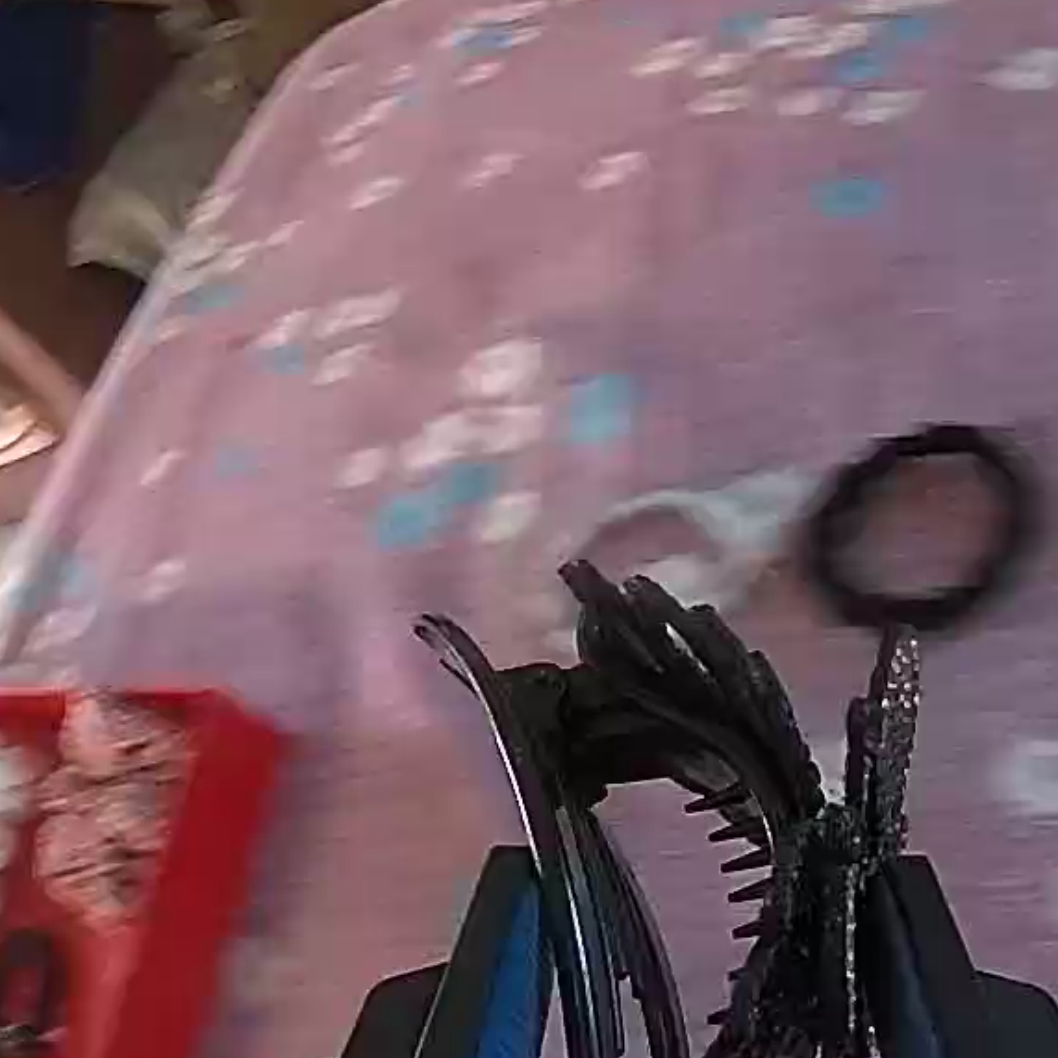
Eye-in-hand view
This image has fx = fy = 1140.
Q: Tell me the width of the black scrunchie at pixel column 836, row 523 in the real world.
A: about 5.8 cm
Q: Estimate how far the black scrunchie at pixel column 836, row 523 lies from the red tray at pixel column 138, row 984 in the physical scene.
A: about 23.2 cm
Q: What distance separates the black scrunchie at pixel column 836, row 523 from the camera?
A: about 27.7 cm
